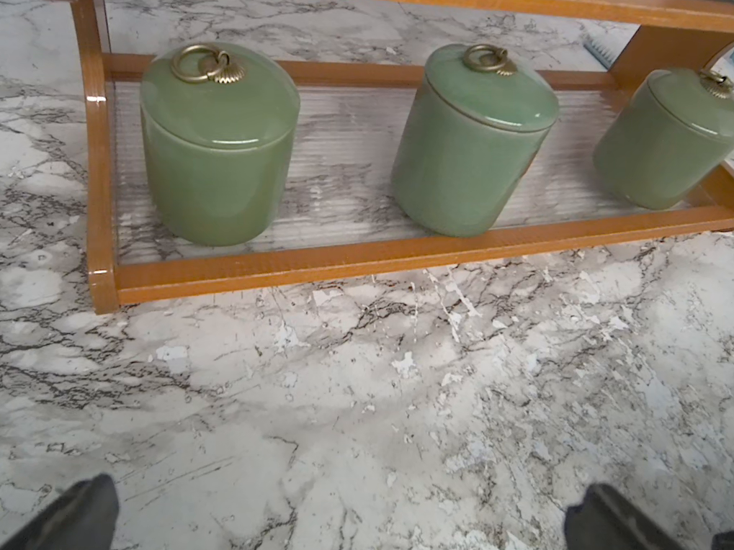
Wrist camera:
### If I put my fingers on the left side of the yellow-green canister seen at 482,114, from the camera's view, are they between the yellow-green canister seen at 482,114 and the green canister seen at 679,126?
no

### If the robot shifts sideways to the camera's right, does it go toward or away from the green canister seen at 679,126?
toward

